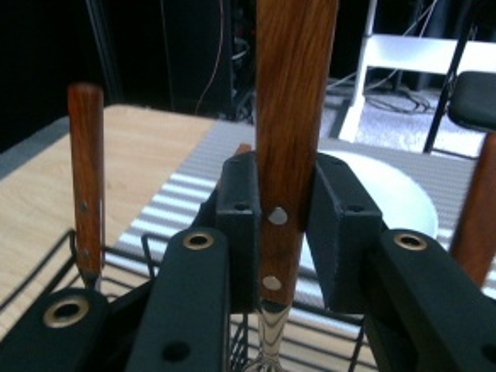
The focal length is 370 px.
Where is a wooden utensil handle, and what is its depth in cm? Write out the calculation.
Position in the image: (85, 94)
Edge pixels: (73, 183), (102, 183)
Size in pixels = 102 - 73 = 29 px
Real size ≈ 1.4 cm
Depth = focal length · real size / size in pixels = 370 · 1.4 / 29 = 17.9 cm
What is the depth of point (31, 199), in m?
0.44
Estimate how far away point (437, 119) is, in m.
1.09
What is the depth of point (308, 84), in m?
0.07
